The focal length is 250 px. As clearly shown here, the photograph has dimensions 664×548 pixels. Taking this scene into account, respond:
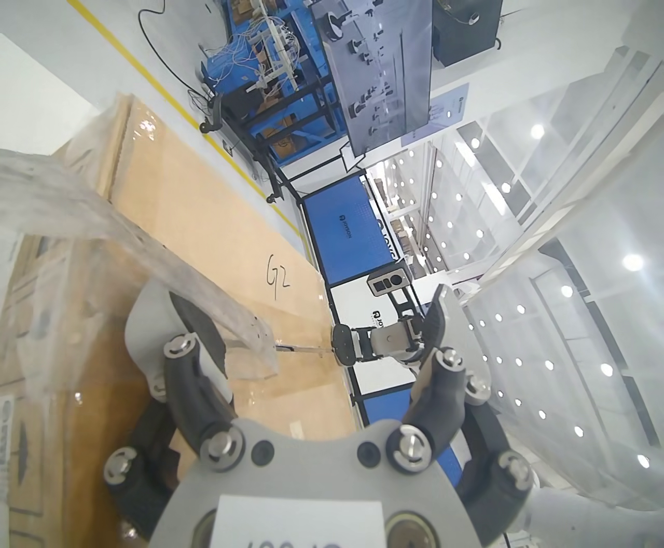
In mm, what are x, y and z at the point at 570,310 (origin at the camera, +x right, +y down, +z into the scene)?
(4368, 552, 4006)

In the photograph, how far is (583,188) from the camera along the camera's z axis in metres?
3.268

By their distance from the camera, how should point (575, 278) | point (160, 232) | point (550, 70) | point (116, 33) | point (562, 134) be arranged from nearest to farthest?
point (160, 232)
point (116, 33)
point (550, 70)
point (562, 134)
point (575, 278)

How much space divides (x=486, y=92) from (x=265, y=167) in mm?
2774

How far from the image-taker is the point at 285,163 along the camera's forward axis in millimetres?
3146

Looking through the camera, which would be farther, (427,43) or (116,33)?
(427,43)

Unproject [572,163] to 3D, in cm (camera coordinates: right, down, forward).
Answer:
(360.0, -161.7, 321.5)

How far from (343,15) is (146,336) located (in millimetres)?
2228

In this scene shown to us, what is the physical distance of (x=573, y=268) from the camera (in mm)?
3841

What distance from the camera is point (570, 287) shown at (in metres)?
3.952

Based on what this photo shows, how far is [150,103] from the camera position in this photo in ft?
4.483

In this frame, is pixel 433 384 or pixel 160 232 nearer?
pixel 433 384

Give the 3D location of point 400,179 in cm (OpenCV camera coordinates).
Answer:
(179.0, -211.0, 526.5)

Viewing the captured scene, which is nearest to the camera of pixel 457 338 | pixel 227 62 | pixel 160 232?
pixel 457 338

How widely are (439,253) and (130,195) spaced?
6512 millimetres

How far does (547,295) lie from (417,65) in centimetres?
477.4

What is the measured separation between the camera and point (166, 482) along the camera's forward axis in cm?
7.2

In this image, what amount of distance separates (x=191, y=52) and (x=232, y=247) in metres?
2.925

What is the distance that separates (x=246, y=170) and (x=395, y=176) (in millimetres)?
3807

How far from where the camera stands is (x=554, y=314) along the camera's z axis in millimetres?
4348

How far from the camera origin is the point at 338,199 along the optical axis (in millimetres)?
3588

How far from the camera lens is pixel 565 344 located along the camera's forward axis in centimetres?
418.6
